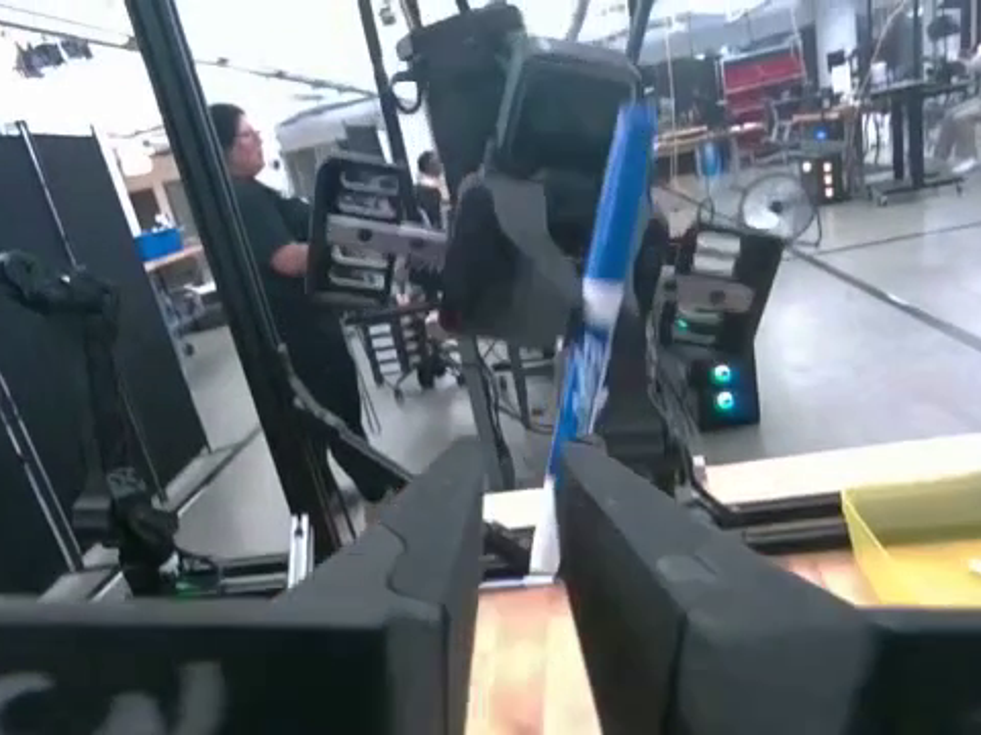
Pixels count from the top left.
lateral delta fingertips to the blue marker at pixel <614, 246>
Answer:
Right by 3.6 centimetres.
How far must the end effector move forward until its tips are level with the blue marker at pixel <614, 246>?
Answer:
Around 10.8 centimetres.
